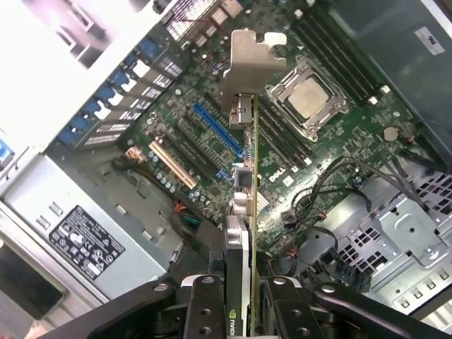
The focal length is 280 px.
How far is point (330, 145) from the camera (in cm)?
38.6
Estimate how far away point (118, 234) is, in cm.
27.0
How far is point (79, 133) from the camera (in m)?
0.290
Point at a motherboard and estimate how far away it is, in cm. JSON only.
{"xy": [330, 107], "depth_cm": 37.3}
